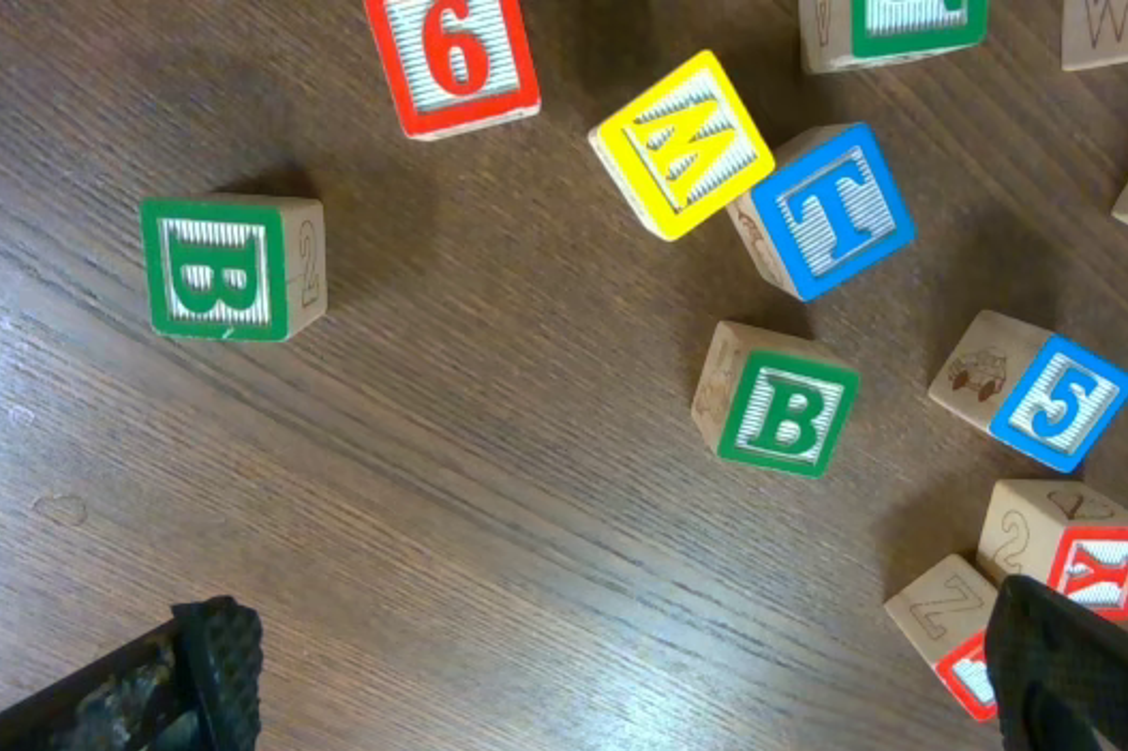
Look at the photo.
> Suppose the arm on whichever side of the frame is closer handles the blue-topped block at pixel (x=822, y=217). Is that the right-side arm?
yes
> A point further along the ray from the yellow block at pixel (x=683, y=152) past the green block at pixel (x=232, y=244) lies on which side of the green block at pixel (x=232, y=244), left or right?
left
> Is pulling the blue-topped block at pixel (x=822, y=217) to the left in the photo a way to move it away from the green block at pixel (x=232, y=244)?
no
